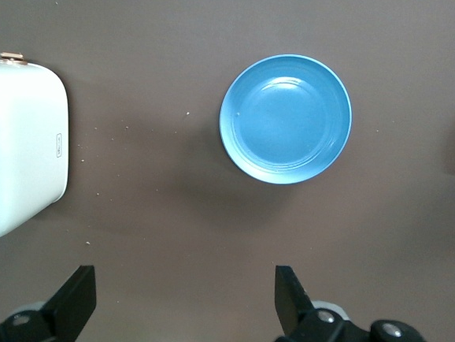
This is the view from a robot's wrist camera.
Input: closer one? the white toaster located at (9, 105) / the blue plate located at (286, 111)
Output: the white toaster
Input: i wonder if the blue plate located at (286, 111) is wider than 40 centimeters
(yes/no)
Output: no
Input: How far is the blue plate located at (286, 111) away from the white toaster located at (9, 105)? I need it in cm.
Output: 37.8 centimeters
